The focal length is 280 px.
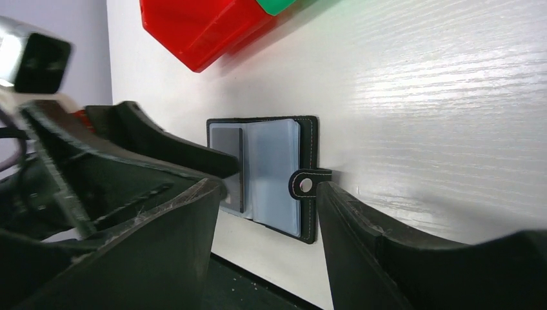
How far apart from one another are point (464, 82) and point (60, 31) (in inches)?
29.80

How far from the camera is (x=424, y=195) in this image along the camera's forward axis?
0.544 feet

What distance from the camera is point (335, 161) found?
21.0 cm

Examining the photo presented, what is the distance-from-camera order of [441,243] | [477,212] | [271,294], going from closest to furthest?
[441,243] → [477,212] → [271,294]

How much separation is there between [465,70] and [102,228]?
0.23 m

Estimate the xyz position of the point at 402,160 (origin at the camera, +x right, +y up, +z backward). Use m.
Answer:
(0.082, -0.004, -0.174)

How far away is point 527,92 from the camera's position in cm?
13.0

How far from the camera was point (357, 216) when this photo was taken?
9.4cm

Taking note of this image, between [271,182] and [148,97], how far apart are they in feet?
1.07

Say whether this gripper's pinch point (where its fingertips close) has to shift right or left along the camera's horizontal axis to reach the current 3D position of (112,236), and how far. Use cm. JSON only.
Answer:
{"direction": "left", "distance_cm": 3.9}

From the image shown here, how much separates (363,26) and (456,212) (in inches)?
5.11

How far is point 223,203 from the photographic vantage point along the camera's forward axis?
1.006ft

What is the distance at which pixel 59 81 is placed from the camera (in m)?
0.21

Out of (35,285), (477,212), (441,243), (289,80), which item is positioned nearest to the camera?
(35,285)

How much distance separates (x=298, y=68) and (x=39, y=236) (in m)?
0.24

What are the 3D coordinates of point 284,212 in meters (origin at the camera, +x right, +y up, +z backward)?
(0.011, -0.051, -0.242)

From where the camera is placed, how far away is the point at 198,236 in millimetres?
114

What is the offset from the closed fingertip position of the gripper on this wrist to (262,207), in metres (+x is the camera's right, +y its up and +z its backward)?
(-0.006, -0.033, -0.114)

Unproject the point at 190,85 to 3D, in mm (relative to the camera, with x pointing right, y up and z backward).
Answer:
(-105, 89, -363)

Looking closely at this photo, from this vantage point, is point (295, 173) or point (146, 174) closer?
point (146, 174)

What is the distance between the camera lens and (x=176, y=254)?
0.288ft

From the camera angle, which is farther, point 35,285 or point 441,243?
point 441,243

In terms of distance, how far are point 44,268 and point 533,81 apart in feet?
0.61

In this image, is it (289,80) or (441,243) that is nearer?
(441,243)

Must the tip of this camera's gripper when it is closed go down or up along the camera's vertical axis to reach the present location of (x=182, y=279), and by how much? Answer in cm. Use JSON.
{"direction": "down", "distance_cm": 2.4}

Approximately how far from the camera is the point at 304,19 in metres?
0.22

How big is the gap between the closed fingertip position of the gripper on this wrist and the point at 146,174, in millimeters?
80
